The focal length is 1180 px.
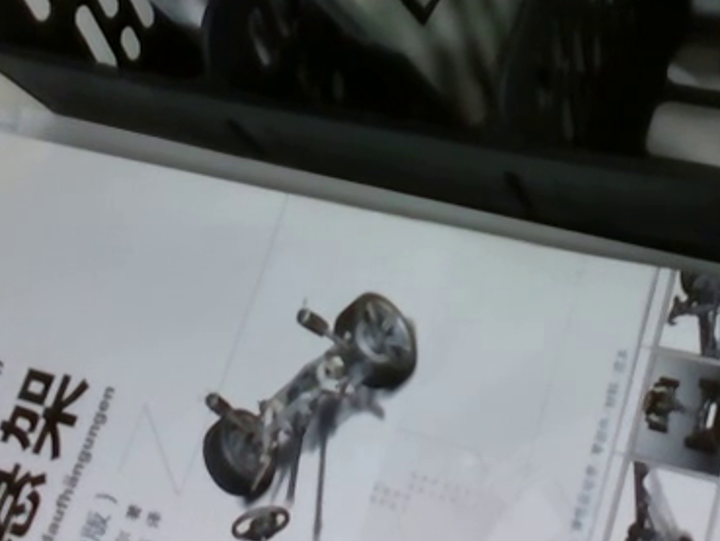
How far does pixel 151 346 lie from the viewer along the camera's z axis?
0.32 metres

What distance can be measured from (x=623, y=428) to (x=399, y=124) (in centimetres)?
8.9

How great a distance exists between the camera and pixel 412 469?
0.936 feet

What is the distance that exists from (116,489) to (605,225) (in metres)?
0.14

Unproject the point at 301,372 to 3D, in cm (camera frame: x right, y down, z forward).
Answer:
(-1.5, 2.6, 30.5)

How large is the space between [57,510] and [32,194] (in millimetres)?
95

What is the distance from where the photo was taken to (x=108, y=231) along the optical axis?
34.0cm

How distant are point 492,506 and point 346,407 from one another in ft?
0.15

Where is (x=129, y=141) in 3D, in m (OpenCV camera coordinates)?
(-0.069, -0.039, 0.358)

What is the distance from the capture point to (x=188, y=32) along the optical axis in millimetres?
363

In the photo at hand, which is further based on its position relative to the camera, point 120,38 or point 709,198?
point 120,38

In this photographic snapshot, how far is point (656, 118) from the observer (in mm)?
344

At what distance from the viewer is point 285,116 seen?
29.9 cm

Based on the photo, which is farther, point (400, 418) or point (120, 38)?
point (120, 38)

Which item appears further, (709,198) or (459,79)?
(459,79)

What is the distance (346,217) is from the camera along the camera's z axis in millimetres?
315

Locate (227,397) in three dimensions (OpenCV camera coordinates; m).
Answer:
(-0.034, 0.033, 0.309)

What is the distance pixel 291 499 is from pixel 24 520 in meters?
0.08

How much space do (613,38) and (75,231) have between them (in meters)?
0.16

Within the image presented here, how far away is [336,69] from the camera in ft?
1.12

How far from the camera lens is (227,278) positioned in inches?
12.66
